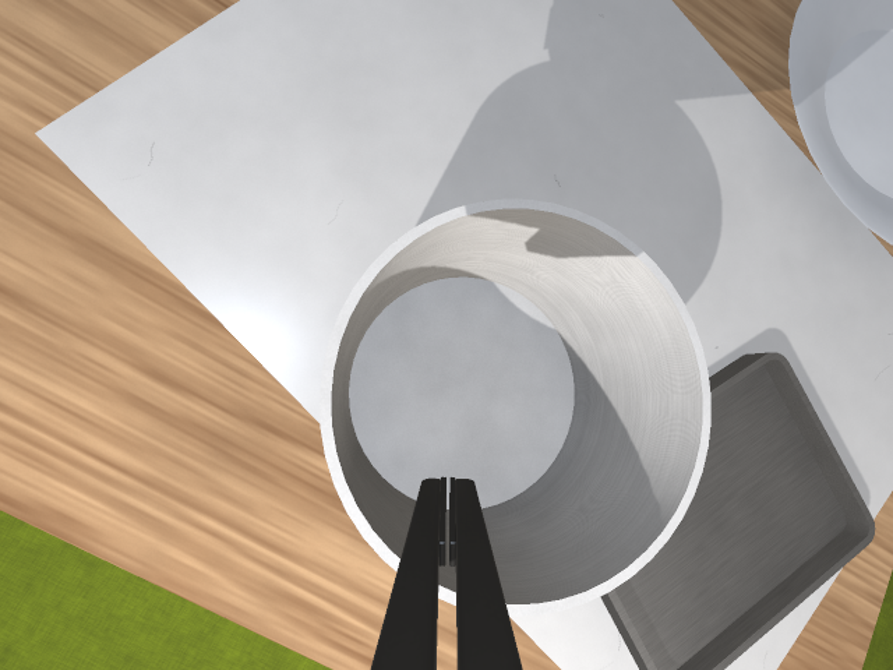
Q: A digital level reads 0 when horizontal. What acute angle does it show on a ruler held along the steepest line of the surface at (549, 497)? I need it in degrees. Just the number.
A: 88
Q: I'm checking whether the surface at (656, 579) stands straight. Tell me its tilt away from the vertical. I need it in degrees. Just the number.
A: 90
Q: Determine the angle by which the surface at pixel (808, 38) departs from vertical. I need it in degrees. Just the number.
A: 70
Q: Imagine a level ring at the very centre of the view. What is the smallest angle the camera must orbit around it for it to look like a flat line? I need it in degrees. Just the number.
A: 78
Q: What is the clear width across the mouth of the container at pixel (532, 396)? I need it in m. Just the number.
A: 0.132
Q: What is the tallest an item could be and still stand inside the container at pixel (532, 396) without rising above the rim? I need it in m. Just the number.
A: 0.095
